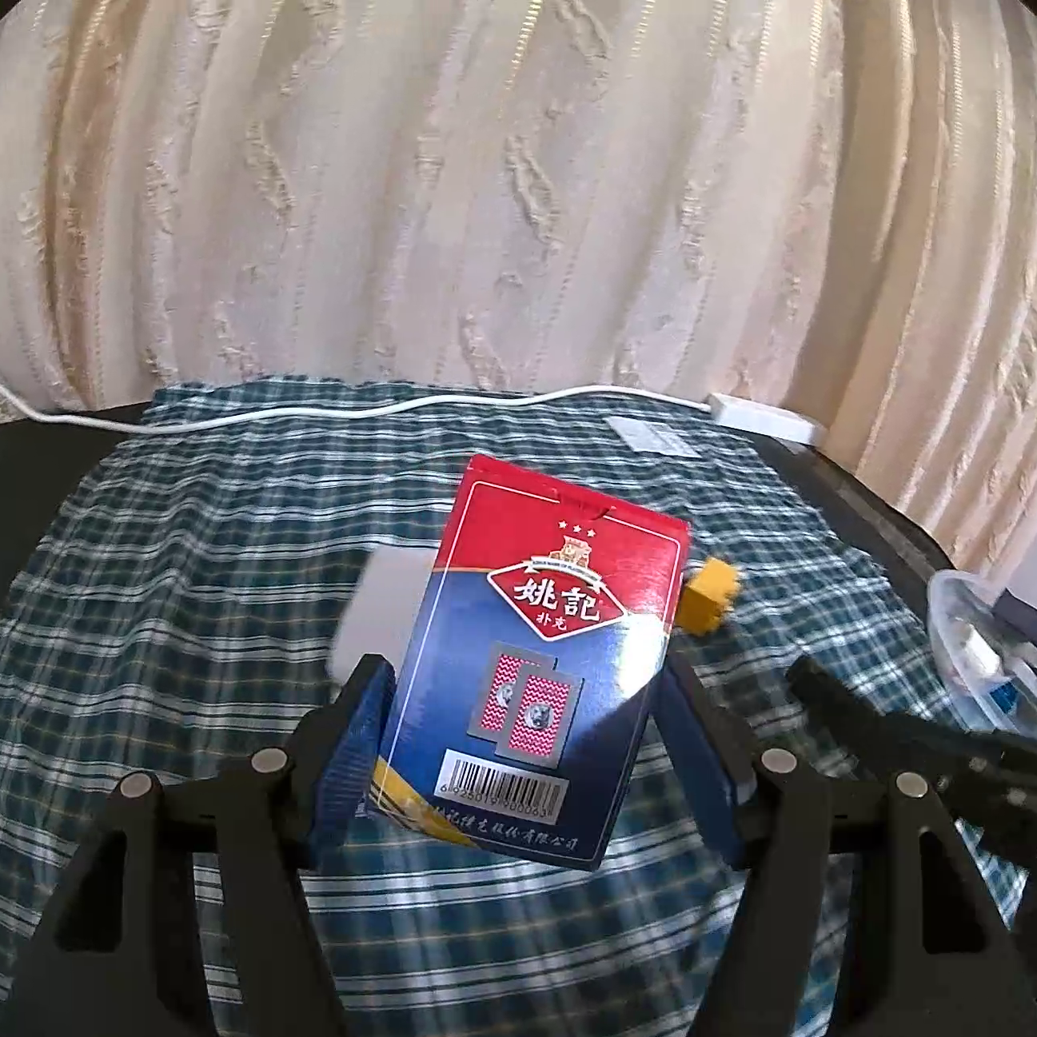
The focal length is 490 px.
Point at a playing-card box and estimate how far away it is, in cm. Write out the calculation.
Pixel: (534, 655)
Edge pixels: (412, 631), (649, 705)
Size in the image = sqrt((649 - 412)**2 + (705 - 631)**2) = 248 px
True size ~ 5.6 cm
Depth = focal length * true size / size in the image = 490 * 5.6 / 248 = 11.1 cm
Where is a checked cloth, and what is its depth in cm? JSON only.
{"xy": [165, 629], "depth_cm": 18.6}
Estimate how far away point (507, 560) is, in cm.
11.0
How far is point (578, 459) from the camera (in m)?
0.409
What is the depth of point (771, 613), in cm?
28.2
